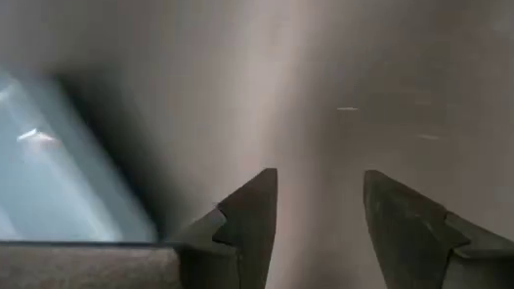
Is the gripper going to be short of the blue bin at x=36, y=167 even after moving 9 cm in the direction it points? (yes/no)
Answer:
Yes
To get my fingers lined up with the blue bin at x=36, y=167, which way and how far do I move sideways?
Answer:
22.8 cm left
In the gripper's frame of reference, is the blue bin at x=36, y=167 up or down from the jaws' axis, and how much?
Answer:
6.4 cm down
